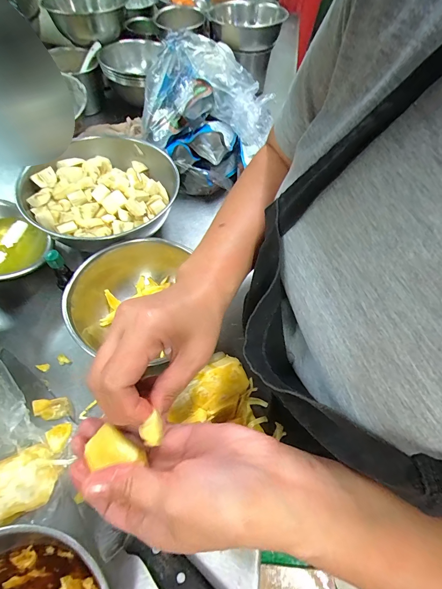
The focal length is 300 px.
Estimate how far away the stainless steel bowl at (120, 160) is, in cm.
45.5
